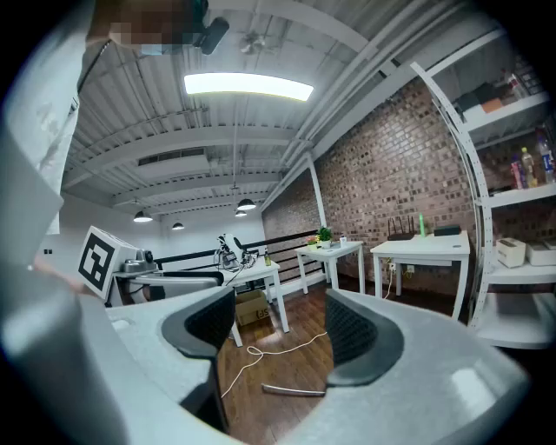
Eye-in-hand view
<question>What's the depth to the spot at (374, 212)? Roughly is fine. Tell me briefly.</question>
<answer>1.5 m, roughly.</answer>
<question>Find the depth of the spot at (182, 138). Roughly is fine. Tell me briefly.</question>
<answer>The depth is 1.5 m.</answer>
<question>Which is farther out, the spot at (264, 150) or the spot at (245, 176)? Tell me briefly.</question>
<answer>The spot at (245, 176).</answer>
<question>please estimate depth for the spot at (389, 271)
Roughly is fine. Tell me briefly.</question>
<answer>1.3 m from the camera.</answer>
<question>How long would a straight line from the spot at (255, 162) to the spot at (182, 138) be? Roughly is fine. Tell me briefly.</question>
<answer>Close to 1.9 m.</answer>
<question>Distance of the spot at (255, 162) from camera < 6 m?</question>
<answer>yep</answer>
